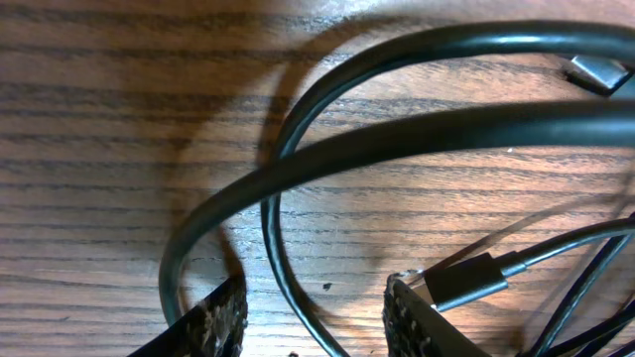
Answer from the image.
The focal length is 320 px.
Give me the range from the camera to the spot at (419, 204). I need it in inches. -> 3.6 in
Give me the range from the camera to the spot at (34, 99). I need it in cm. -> 6.1 cm
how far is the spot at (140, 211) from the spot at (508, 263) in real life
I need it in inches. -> 4.4 in
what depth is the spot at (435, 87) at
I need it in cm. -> 7.5 cm
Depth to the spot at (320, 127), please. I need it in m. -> 0.074 m
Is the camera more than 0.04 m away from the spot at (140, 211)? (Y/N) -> Y
